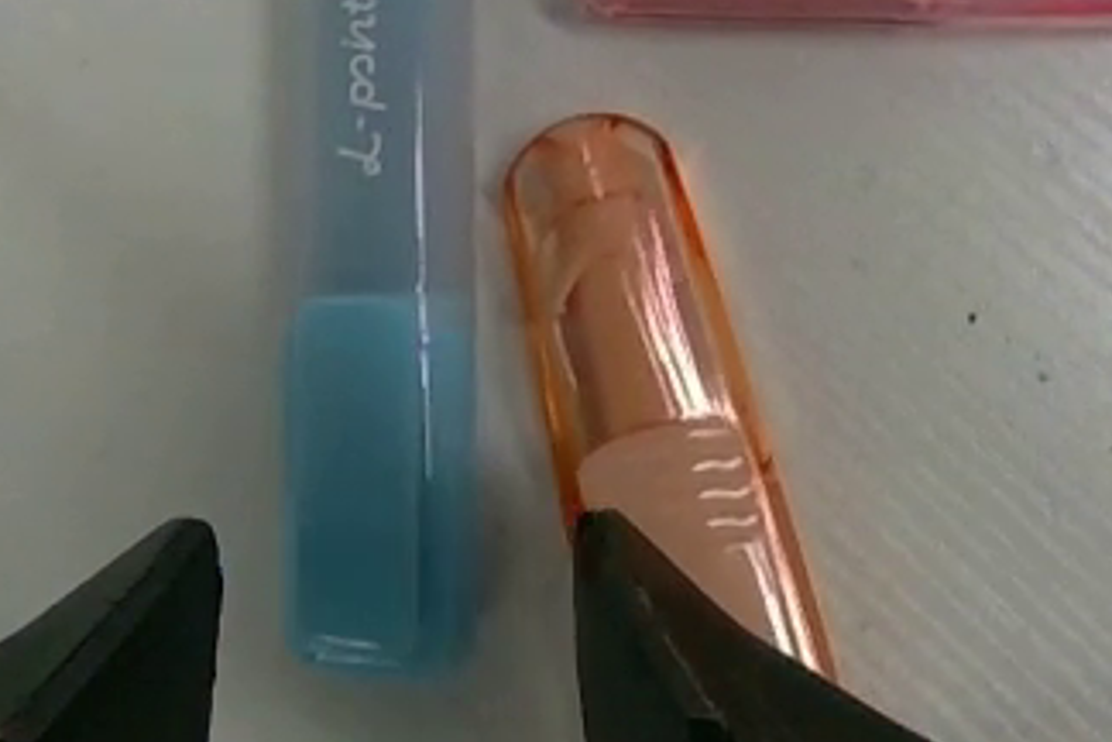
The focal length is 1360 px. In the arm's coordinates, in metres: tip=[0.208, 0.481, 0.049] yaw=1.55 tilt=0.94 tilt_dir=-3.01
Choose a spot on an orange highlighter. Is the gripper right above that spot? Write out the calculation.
Orange highlighter: pixel (653, 420)
Spot straight below the gripper: (401, 544)
Gap right in the image ≈ 0.028 m
Gap up in the image ≈ 0.014 m
Image right, in the arm's axes = (cos(yaw), sin(yaw)) = (cos(1.55), sin(1.55)) = (0.021, 1.000)
Image up, in the arm's axes = (-sin(yaw), cos(yaw)) = (-1.000, 0.021)
Move = gap right × image right + gap up × image up = 0.028 × (0.021, 1.000) + 0.014 × (-1.000, 0.021) = (-0.013, 0.028) m
Target = tip + move = (0.208, 0.481) + (-0.013, 0.028) = (0.195, 0.509) m
Distance to move = √((-0.013)² + 0.028²) = 0.031 m
Lined up (within 0.02 m)? 0.031 ≥ 0.02, so no
